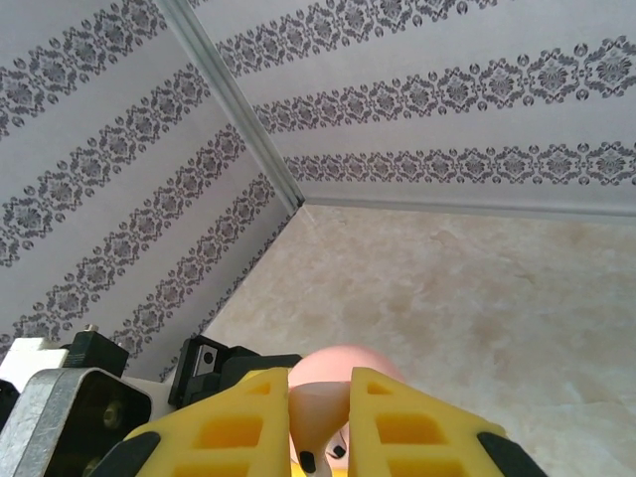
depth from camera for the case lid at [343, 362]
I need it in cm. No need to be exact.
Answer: It's 14 cm away.
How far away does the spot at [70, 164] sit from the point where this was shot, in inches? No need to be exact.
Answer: About 24 in.
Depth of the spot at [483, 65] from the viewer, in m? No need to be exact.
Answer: Somewhere near 0.51 m.
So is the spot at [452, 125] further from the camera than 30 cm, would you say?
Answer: Yes
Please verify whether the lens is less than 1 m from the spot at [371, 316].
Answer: Yes
